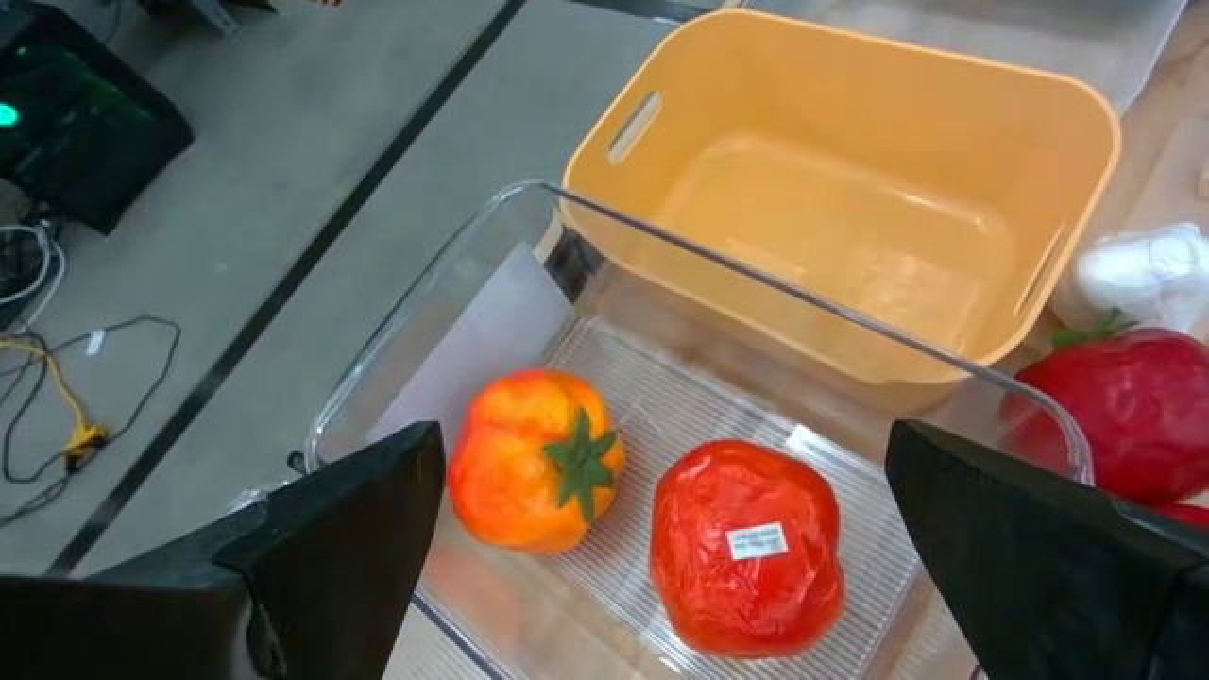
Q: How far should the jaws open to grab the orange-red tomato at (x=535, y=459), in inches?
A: About 2.7 in.
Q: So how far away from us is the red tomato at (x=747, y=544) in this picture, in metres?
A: About 0.215 m.
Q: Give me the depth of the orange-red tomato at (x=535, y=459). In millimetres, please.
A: About 247 mm.
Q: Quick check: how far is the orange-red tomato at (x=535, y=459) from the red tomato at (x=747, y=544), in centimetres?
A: About 8.8 cm.
